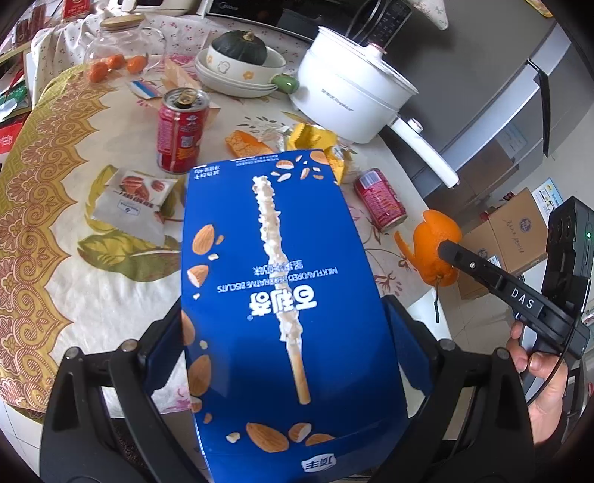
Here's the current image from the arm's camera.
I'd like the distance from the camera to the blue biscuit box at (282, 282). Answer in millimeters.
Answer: It's about 98 mm away.
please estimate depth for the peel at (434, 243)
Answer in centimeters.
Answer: Close to 19.0 cm.
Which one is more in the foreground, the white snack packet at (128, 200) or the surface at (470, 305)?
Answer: The white snack packet at (128, 200) is closer.
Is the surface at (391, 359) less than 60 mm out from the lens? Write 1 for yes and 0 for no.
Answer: 0
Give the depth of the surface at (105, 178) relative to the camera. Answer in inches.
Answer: Close to 6.9 in.
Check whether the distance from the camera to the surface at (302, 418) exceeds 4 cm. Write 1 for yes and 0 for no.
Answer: 1
